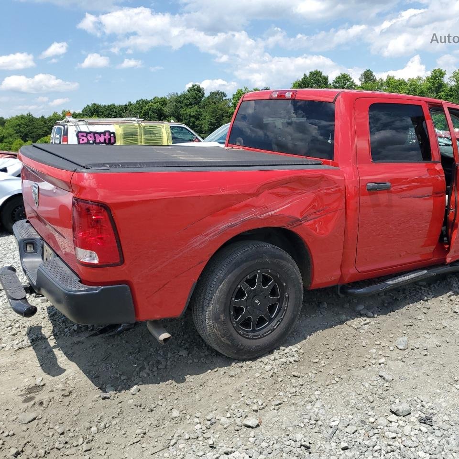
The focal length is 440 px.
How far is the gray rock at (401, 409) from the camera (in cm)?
292.2
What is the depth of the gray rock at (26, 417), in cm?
283.4
